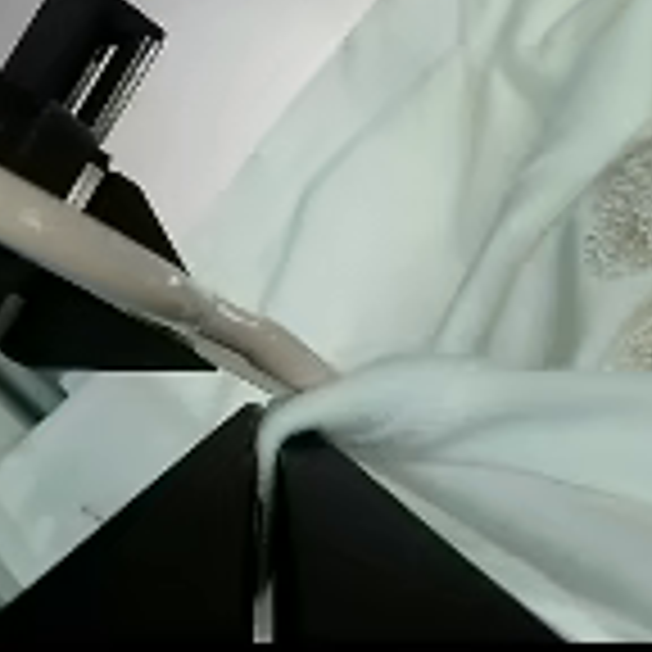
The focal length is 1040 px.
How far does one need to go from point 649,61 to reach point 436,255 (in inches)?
4.71

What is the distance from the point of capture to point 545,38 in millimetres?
423

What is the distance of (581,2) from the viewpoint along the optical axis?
0.410m

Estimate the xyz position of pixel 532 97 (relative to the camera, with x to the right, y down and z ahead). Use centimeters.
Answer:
(8.3, -9.3, 42.5)

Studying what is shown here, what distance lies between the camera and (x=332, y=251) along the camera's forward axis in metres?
0.466

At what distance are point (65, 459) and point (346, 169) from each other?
19.9 centimetres

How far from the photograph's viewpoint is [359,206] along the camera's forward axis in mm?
464

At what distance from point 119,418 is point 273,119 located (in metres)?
0.161

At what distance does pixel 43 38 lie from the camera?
0.920ft

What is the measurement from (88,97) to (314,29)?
21.9 centimetres

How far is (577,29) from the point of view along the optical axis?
40.4cm

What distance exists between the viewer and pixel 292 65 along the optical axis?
482 mm

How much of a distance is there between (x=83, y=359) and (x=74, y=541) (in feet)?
0.797

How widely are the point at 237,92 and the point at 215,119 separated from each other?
0.66 inches

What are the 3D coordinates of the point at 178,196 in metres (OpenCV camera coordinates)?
(-0.071, -0.062, 0.498)

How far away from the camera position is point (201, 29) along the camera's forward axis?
50.0 cm

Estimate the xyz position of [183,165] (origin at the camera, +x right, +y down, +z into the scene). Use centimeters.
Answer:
(-6.9, -7.8, 49.9)

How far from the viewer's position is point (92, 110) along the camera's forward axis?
0.927ft
